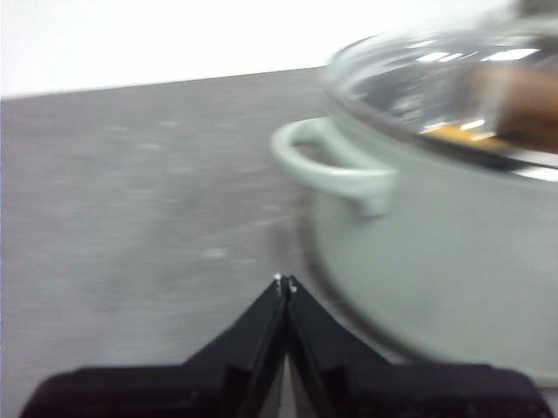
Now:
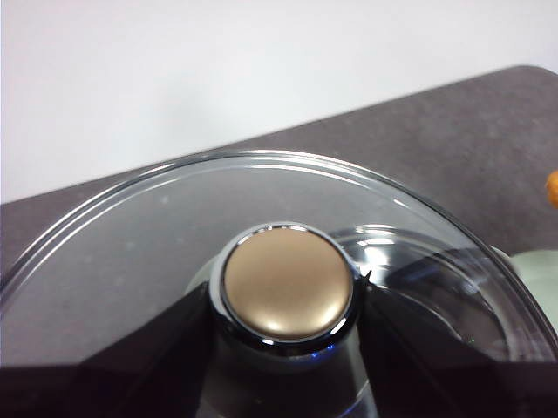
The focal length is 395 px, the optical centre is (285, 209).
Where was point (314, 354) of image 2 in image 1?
moved
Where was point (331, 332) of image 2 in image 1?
moved
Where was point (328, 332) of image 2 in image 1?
moved
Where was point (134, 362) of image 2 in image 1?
on the gripper
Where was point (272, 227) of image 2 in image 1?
out of view
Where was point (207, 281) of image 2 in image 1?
moved
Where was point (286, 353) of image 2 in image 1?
moved
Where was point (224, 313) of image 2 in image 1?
moved
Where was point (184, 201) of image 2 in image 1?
out of view
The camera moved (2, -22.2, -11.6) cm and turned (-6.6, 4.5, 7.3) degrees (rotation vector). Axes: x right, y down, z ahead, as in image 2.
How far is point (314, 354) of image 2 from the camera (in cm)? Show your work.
In image 1: it moved, so can't triangulate
Depth ≈ 9.9 cm
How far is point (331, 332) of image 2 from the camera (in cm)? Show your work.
In image 1: it moved, so can't triangulate
Depth ≈ 10.0 cm
